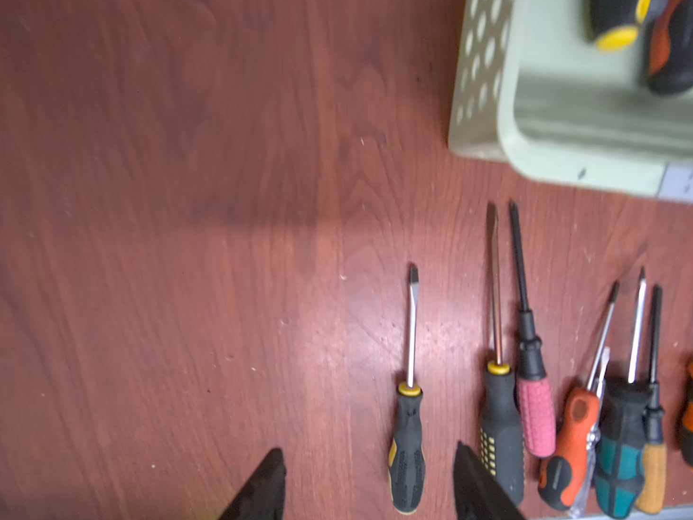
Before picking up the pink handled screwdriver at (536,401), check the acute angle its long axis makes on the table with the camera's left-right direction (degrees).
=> 77
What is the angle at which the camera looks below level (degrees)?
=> 78
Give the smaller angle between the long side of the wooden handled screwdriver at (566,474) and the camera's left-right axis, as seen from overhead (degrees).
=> 81
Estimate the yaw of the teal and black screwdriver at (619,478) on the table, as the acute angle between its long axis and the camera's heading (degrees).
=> 2
